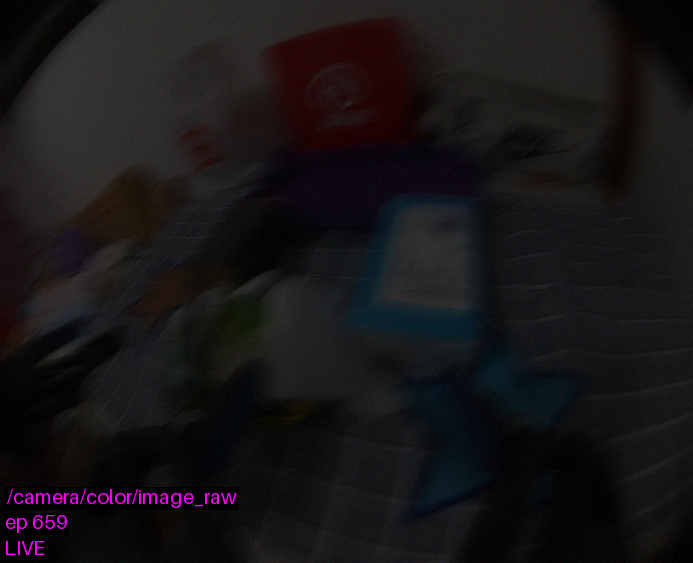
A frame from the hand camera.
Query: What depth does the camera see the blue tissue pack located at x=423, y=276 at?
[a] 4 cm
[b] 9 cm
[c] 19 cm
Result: c
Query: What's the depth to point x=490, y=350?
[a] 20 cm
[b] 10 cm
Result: a
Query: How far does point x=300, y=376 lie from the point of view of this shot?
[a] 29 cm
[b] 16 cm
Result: b
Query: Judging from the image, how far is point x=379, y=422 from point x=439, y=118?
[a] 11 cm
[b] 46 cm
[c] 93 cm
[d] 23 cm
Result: b
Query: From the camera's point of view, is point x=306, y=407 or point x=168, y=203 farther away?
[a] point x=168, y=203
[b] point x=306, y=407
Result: a
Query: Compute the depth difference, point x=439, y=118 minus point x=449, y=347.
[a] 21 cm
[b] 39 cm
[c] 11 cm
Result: a
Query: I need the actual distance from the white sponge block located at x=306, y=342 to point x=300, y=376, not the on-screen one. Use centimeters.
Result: 2 cm
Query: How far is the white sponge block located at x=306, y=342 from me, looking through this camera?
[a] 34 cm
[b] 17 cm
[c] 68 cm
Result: b
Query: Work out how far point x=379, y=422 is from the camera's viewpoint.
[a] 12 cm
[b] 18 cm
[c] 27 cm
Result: b
